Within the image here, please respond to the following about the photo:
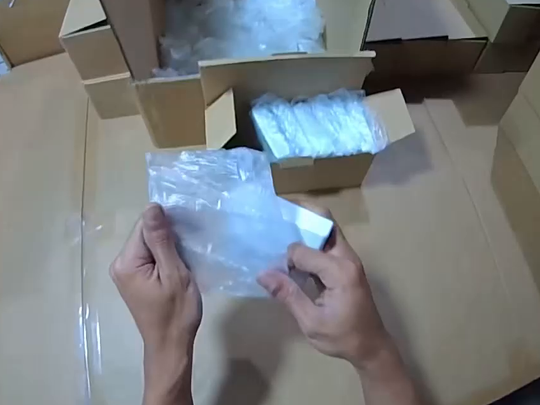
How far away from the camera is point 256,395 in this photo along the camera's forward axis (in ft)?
1.48

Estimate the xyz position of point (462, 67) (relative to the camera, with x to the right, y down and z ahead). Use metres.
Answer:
(0.373, -0.246, 0.650)

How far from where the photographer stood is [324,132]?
1.638ft

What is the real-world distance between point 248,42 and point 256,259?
15.57 inches

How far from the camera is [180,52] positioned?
23.40 inches

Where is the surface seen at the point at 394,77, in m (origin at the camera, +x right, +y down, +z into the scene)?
(0.215, -0.206, 0.617)

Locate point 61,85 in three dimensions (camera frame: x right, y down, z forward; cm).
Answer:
(-39.1, -22.3, 64.6)

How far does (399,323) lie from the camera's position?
479 mm

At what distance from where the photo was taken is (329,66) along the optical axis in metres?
0.47

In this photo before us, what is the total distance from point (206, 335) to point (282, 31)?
462 millimetres

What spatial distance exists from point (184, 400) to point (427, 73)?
0.62 metres

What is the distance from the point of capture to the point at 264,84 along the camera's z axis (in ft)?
1.61

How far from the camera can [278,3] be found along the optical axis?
663mm

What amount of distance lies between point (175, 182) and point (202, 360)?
27.5 centimetres

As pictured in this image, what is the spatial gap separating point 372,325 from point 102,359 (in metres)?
0.35

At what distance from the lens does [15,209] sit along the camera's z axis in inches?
21.14

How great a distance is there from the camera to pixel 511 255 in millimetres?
531

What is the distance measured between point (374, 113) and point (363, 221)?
15.5cm
